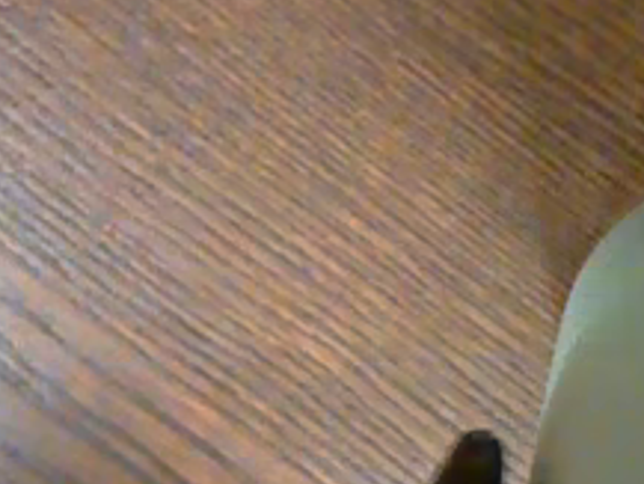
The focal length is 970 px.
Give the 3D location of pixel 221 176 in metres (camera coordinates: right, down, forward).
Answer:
(-0.014, -0.010, 0.147)

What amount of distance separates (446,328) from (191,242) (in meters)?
0.040

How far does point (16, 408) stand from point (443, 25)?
90mm

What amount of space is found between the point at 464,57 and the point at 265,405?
6.3cm

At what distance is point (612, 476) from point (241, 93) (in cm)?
8.2

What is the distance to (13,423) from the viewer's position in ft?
0.552

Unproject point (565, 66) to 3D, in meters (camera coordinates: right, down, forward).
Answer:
(0.034, -0.024, 0.130)

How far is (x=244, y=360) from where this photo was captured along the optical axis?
156 mm

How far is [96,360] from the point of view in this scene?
16.1 cm

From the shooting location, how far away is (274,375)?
6.15 inches

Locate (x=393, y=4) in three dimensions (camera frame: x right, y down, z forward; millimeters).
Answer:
(10, -33, 132)

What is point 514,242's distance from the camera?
5.54 inches

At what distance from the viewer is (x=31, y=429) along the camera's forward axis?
168mm

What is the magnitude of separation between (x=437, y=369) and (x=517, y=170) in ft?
0.112

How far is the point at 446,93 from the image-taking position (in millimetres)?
135

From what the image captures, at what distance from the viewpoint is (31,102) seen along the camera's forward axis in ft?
0.488

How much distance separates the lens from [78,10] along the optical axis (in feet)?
0.467
